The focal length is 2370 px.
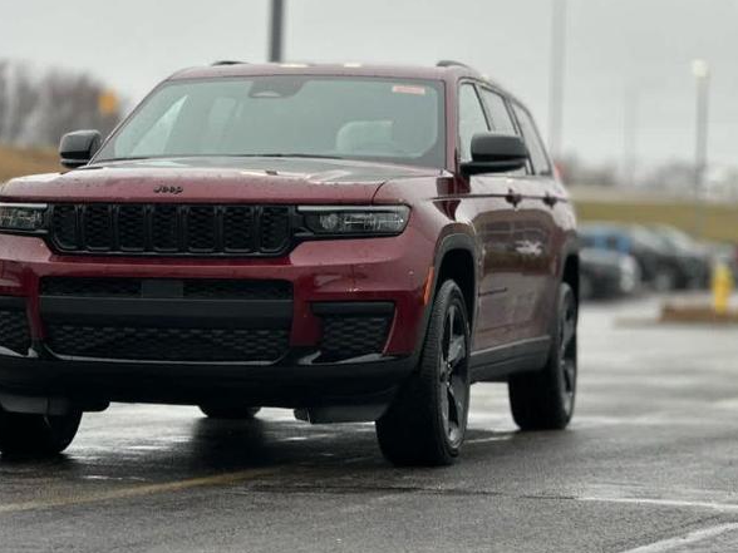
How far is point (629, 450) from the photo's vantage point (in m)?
12.4

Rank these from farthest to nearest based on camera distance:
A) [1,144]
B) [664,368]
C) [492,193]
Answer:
1. [1,144]
2. [664,368]
3. [492,193]

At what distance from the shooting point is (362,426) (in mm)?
13540

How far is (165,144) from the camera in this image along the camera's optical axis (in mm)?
11798

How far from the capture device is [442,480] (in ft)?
34.2

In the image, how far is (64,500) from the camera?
9.24 metres

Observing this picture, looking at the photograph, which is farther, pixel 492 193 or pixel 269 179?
pixel 492 193

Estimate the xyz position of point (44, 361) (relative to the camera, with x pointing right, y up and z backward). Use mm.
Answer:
(-1413, -372, -10278)

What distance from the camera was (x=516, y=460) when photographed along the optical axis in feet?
38.2

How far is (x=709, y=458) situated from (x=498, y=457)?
1.10m

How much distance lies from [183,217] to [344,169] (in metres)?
0.98

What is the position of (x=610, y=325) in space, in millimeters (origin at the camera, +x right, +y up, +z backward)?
(3901, -791, -38393)

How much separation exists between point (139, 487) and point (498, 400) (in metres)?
7.20

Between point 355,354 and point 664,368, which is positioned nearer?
point 355,354

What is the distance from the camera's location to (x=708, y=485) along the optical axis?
34.8 ft

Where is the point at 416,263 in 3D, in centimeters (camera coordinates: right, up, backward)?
(21, 5, -1037)

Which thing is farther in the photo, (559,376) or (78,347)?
(559,376)

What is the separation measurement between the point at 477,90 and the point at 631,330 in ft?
76.8

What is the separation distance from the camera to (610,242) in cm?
6171

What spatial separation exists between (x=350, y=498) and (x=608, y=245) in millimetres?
52343

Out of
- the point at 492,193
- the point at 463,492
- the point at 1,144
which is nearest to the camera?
the point at 463,492

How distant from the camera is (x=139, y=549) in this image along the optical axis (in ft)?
25.8

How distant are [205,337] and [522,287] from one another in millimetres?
3192
